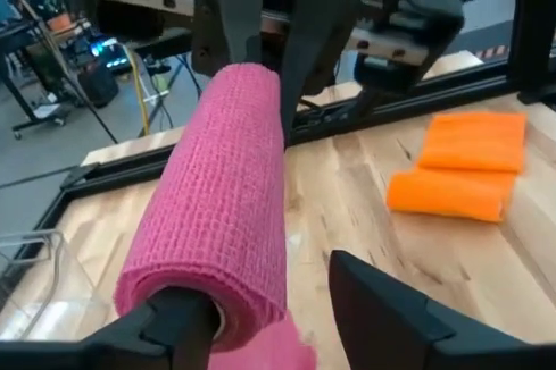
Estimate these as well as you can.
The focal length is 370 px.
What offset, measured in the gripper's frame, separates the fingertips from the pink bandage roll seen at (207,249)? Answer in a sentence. To touch the pink bandage roll seen at (207,249), the robot must shift its gripper 0.7 inches left, 0.7 inches up and 0.8 inches back.
